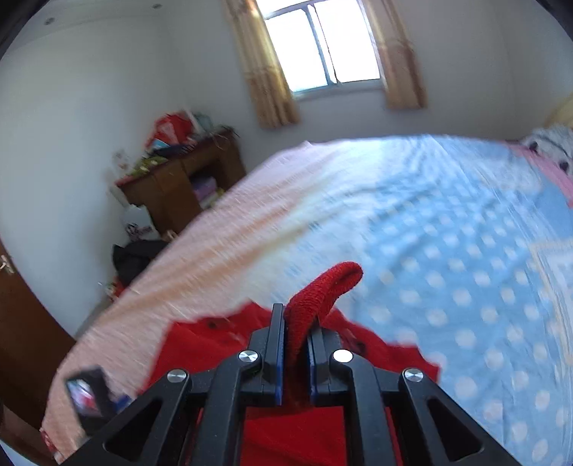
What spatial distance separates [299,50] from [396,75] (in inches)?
35.97

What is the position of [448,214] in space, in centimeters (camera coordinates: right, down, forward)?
(37.7, -4.9, 44.9)

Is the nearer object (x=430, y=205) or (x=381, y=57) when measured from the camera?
(x=430, y=205)

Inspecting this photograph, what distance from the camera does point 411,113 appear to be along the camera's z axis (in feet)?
5.223

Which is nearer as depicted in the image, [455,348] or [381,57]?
[455,348]

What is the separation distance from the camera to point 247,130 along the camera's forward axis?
7.406ft

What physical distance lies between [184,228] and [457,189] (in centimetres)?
181.2

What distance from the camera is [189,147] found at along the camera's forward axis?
1767 mm

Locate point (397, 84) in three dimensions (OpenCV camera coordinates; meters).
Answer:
(0.872, -1.210, 1.440)

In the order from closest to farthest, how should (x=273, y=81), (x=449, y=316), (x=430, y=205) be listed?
(x=449, y=316)
(x=430, y=205)
(x=273, y=81)

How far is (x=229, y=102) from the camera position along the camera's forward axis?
2122mm

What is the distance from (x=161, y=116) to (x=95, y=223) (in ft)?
4.339

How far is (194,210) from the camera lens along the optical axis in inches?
73.24

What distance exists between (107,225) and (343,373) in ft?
7.170

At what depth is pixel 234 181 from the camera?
7.735ft

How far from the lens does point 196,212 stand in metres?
1.884

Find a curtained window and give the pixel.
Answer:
(323,45)

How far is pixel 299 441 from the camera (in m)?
0.172
